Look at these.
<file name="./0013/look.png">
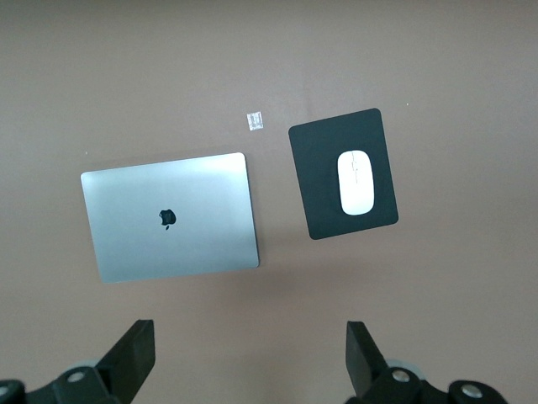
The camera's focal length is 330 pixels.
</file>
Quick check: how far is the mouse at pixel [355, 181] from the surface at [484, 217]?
Roughly 245 millimetres.
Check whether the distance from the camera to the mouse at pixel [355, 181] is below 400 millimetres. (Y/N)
N
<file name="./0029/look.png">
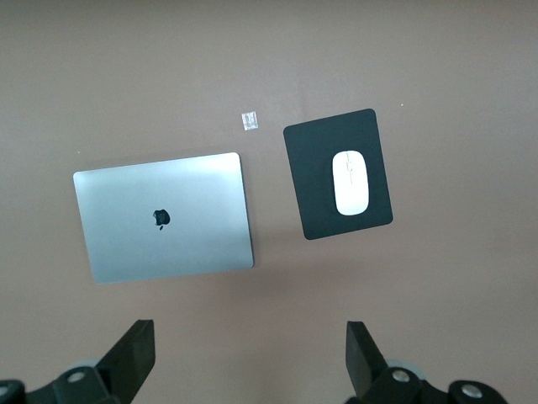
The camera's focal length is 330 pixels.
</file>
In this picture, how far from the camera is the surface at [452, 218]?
About 585 millimetres.
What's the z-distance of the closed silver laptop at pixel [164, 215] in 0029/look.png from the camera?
The closed silver laptop at pixel [164, 215] in 0029/look.png sits about 585 millimetres away.
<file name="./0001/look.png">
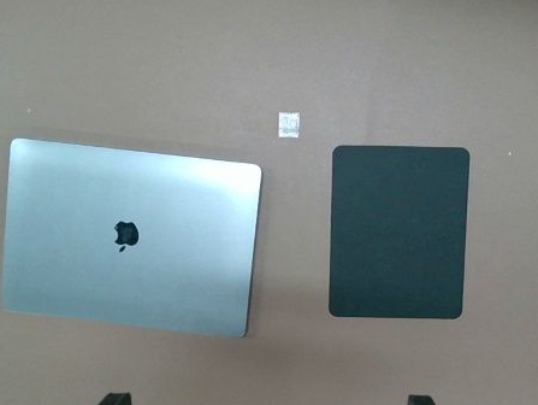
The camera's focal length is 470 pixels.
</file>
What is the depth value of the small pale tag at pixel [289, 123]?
561 millimetres or so.
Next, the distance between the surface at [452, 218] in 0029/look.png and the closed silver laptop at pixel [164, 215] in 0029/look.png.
Approximately 520 millimetres.
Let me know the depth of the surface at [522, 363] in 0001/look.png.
The camera is 544 millimetres from the surface at [522, 363] in 0001/look.png.
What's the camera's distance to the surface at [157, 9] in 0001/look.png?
That's 572 millimetres.
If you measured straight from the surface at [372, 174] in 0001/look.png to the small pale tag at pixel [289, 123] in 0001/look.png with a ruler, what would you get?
~116 millimetres
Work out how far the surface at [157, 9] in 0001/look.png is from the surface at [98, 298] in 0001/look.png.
It's about 353 millimetres.
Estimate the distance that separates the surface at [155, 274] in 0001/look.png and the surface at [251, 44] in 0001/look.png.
Straight line: 295 millimetres.
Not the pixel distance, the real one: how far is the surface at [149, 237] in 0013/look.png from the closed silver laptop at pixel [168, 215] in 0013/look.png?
Looks like 55 millimetres.
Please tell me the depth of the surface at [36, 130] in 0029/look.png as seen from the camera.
That's 582 millimetres.
